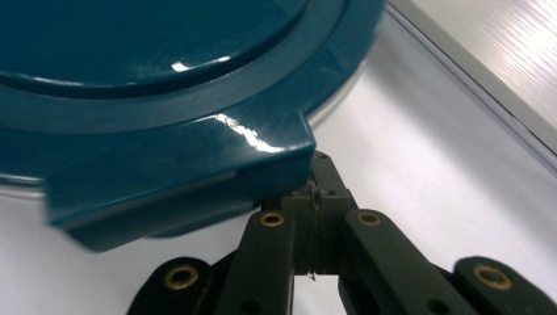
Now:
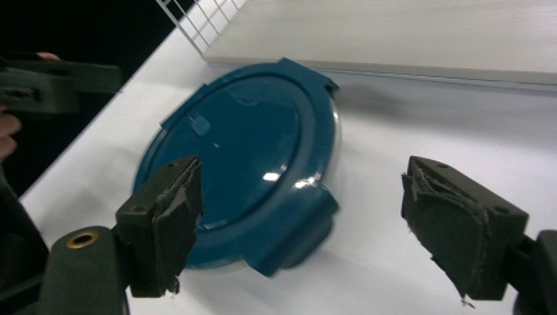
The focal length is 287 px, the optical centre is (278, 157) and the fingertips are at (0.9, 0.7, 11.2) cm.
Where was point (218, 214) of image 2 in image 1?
[42, 61]
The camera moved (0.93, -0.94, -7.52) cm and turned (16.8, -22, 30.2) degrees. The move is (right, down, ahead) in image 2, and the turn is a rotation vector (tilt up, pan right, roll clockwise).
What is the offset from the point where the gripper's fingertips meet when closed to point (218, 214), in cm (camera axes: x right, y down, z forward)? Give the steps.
Same point in image 1: (42, 61)
Lens distortion: small
Without the rotation = (42, 61) rotated by (-16.8, 22, -30.2) degrees = (192, 235)
Parallax in x = 192 - 218 = -26 px
Pixels from centre = 192 - 278 = -86 px
Depth = (focal length · move right - pixels from centre · move ahead) / parallax = (287 · 0.93 - (-86) · (-7.52)) / (-26) = (266.91 - 646.72) / (-26) = -379.81 / (-26) = 14.6 cm
Right of the camera = (x - centre x) · depth / focal length = (218 - 278) · 14.6 / 287 = -3.1 cm
Down from the camera = (y - centre y) · depth / focal length = (214 - 157) · 14.6 / 287 = 2.9 cm
From the fingertips = (right, down, depth) - fingertips = (-3.1, 2.9, 14.6) - (0.9, 0.7, 11.2) = (-4.0, 2.2, 3.4) cm
Between the fingers? no
